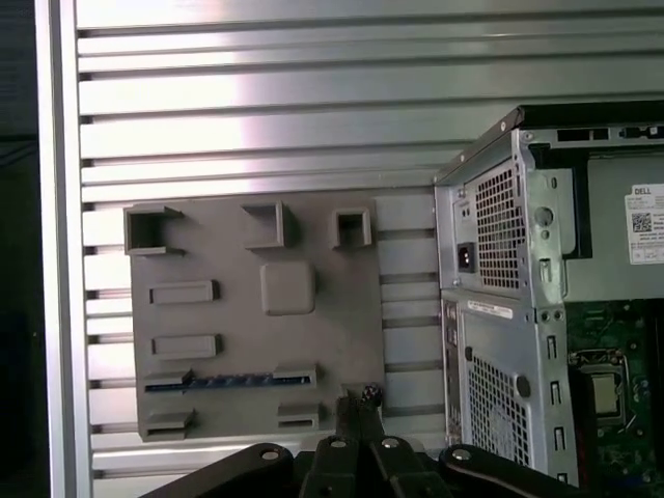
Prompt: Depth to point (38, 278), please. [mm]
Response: That's 1163 mm.

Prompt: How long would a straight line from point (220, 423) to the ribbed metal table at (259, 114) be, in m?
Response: Close to 0.277 m.

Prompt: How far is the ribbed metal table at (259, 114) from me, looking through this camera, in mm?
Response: The ribbed metal table at (259, 114) sits about 373 mm away.

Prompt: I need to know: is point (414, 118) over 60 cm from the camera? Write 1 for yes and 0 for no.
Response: 0

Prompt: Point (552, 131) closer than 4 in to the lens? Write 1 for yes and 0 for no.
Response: 0

